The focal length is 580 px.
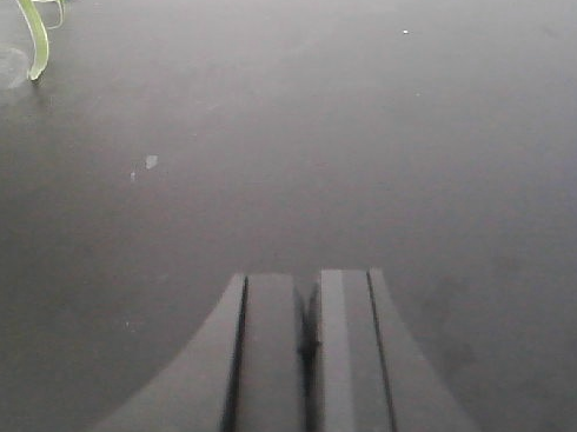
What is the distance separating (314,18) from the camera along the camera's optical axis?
22.19 inches

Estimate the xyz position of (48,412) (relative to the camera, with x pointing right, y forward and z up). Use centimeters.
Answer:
(-10.1, 25.9, -8.2)

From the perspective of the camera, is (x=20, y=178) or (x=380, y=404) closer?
(x=380, y=404)

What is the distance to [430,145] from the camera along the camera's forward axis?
1.269 feet

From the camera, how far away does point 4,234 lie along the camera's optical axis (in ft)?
1.138

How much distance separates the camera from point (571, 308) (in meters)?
0.278

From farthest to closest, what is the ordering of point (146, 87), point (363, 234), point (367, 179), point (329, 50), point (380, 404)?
point (329, 50) > point (146, 87) > point (367, 179) > point (363, 234) > point (380, 404)

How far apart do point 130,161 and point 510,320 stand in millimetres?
256

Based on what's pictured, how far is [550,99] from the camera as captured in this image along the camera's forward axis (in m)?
0.419

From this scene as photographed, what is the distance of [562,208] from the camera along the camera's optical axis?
330mm

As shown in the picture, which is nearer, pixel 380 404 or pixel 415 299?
pixel 380 404

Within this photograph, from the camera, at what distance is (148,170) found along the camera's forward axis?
38.6 cm

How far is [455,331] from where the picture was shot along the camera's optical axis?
0.274 m

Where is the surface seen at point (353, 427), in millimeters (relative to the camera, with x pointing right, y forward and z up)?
(9, 79, -27)

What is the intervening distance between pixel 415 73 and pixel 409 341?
1.320ft

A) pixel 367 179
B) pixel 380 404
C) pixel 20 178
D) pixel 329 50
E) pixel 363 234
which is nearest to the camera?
pixel 380 404

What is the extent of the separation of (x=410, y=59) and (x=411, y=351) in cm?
42.9

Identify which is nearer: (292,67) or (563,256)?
(563,256)

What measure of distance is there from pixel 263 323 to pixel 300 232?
23.0 cm

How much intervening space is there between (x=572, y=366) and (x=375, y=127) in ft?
0.681

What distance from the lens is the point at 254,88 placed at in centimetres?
46.2

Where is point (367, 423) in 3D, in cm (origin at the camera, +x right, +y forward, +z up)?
(1.0, 7.9, -2.7)

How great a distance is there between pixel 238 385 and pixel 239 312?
17mm
